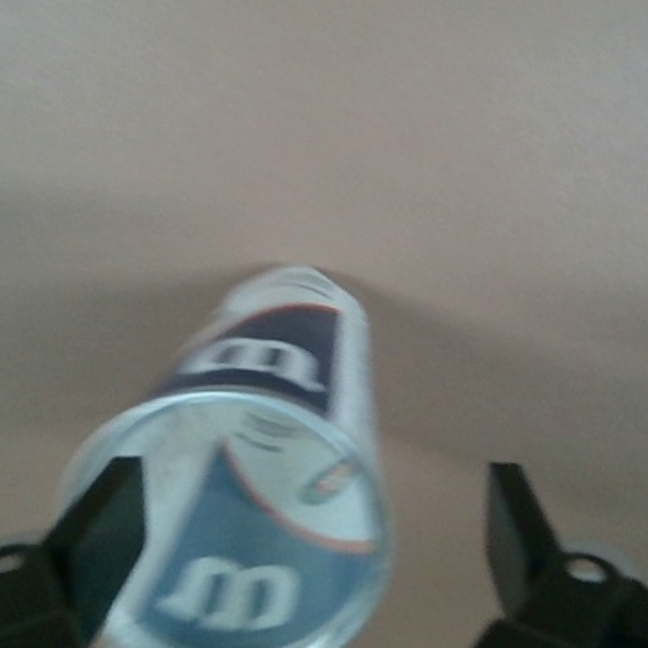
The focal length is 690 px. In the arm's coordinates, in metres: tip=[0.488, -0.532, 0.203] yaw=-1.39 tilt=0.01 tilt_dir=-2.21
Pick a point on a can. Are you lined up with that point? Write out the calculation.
Can: at (260, 570)
Where the gripper would land: (323, 452)
Gap right in the picture ~ -0.018 m
Gap up in the picture ~ -0.026 m
Picture right, in the arm's axes = (cos(yaw), sin(yaw)) = (cos(-1.39), sin(-1.39)) = (0.180, -0.984)
Picture up, in the arm's axes = (-sin(yaw), cos(yaw)) = (0.984, 0.180)
Move = gap right * picture right + gap up * picture up = -0.018 * (0.180, -0.984) + (-0.026) * (0.984, 0.180) = (-0.029, 0.013) m
Target = tip + move = (0.488, -0.532) + (-0.029, 0.013) = (0.459, -0.519) m
Length of the move = sqrt((-0.029)**2 + 0.013**2) = 0.032 m
Lined up (within 0.02 m)? 0.032 >= 0.02, so no
